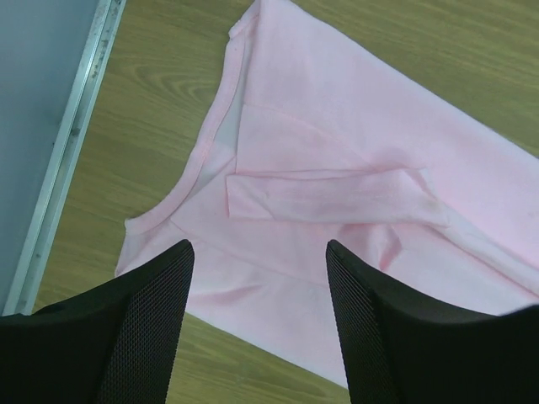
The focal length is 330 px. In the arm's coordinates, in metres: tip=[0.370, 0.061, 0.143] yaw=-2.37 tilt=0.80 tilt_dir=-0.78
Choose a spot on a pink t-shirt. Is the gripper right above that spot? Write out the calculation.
Pink t-shirt: pixel (336, 168)
Going straight down, the gripper lands at: (268, 216)
Error right in the picture ~ 0.056 m
Error up in the picture ~ 0.039 m
Picture right, in the arm's axes = (cos(yaw), sin(yaw)) = (cos(-2.37), sin(-2.37)) = (-0.717, -0.697)
Picture up, in the arm's axes = (-sin(yaw), cos(yaw)) = (0.697, -0.717)
Move = error right * picture right + error up * picture up = 0.056 * (-0.717, -0.697) + 0.039 * (0.697, -0.717) = (-0.013, -0.067) m
Target = tip + move = (0.370, 0.061) + (-0.013, -0.067) = (0.357, -0.006) m
Length of the move = sqrt((-0.013)**2 + (-0.067)**2) = 0.068 m
Lined up (within 0.02 m)? 0.068 >= 0.02, so no
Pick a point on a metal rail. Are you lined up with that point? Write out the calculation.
Metal rail: pixel (67, 151)
Going straight down, the gripper lands at: (268, 216)
Error right in the picture ~ -0.178 m
Error up in the picture ~ 0.057 m
Picture right, in the arm's axes = (cos(yaw), sin(yaw)) = (cos(-2.37), sin(-2.37)) = (-0.717, -0.697)
Picture up, in the arm's axes = (-sin(yaw), cos(yaw)) = (0.697, -0.717)
Move = error right * picture right + error up * picture up = -0.178 * (-0.717, -0.697) + 0.057 * (0.697, -0.717) = (0.167, 0.083) m
Target = tip + move = (0.370, 0.061) + (0.167, 0.083) = (0.537, 0.144) m
Length of the move = sqrt(0.167**2 + 0.083**2) = 0.186 m
Lined up (within 0.02 m)? 0.186 >= 0.02, so no
